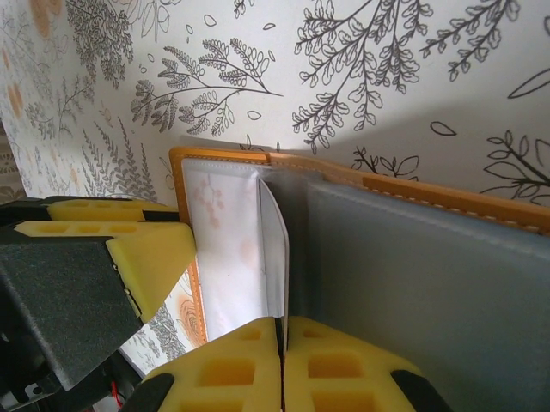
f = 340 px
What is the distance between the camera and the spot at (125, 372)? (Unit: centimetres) It's 34.9 cm away.
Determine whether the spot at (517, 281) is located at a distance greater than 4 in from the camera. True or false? false
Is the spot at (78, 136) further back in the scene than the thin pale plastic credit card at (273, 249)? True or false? true
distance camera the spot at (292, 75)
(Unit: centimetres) It's about 9.7 cm away.
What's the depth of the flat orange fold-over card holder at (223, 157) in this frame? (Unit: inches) I'd say 5.0 in.
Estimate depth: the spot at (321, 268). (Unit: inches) Somewhere near 3.8 in.
